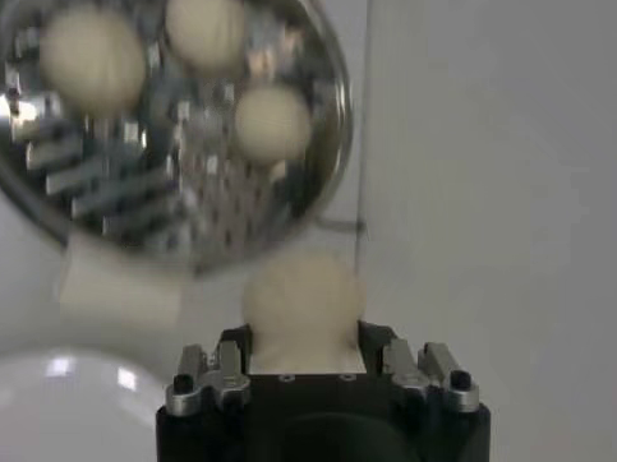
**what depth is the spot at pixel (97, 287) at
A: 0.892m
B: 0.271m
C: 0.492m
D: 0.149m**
B

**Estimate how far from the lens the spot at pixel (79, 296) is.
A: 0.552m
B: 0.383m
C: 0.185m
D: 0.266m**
D

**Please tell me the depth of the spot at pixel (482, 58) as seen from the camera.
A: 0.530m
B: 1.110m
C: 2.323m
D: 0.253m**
A

